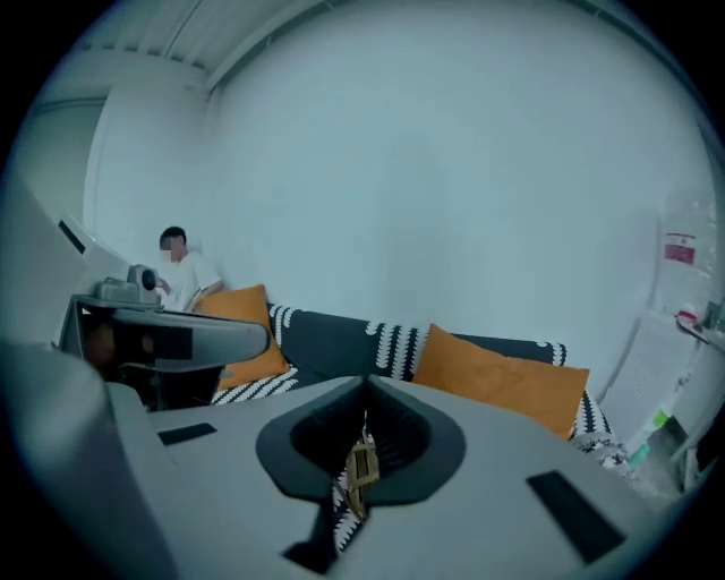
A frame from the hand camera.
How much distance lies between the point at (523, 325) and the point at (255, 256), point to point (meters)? 1.441 meters.
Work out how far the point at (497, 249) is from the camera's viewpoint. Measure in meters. 0.502 meters.
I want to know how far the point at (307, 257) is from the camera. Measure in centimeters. 81.6 centimeters.
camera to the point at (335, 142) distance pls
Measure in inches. 24.1 inches.
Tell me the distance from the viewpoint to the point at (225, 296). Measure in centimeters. 81.4 centimeters.
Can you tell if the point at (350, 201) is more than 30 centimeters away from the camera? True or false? True.
